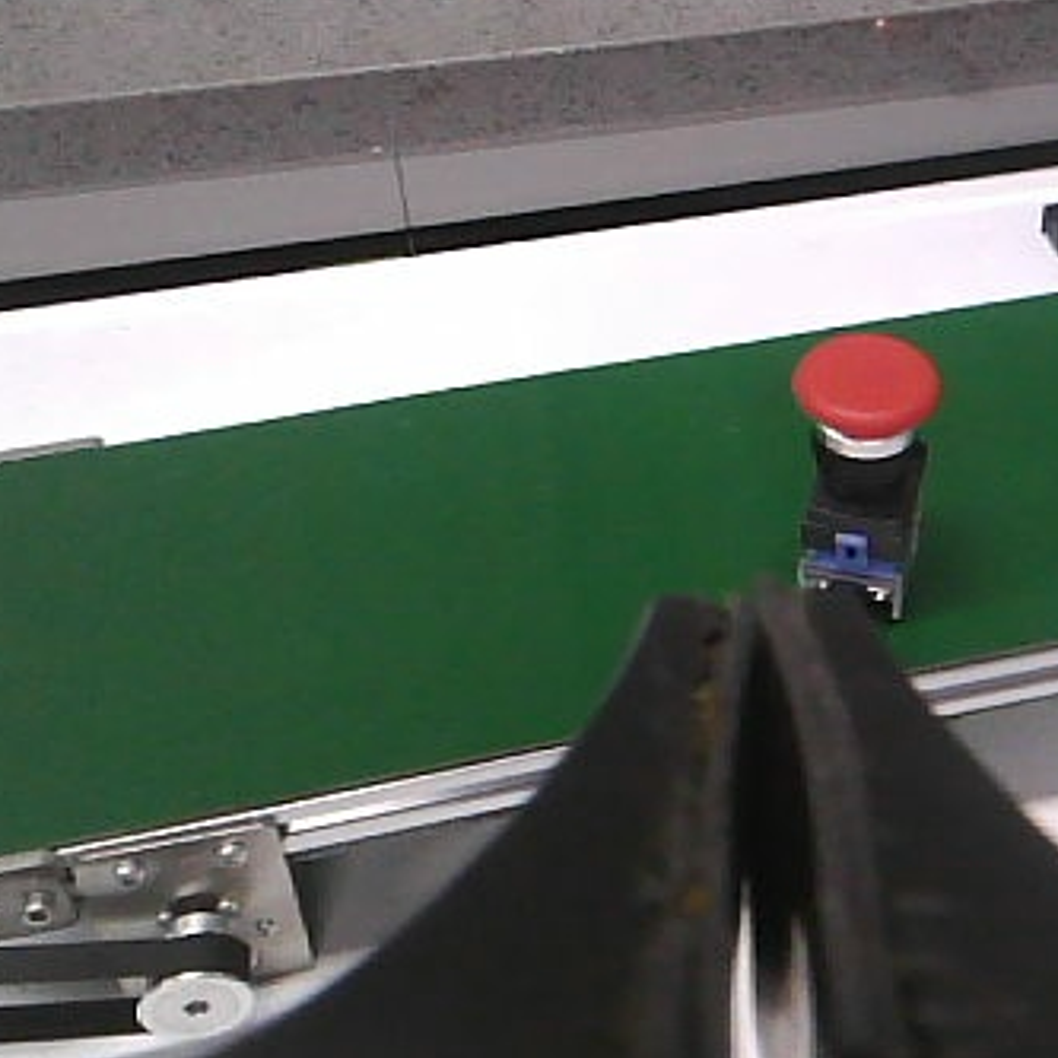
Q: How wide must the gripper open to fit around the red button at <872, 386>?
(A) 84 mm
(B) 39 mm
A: (B)
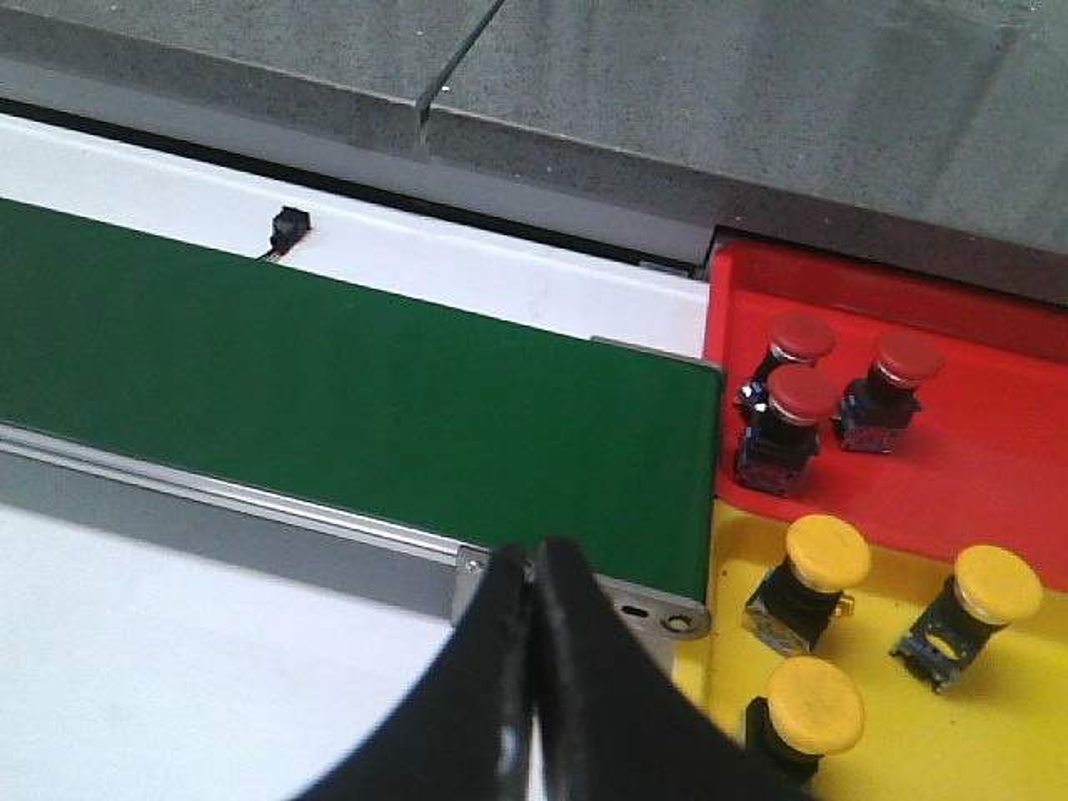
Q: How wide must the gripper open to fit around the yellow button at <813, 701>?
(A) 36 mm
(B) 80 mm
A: (A)
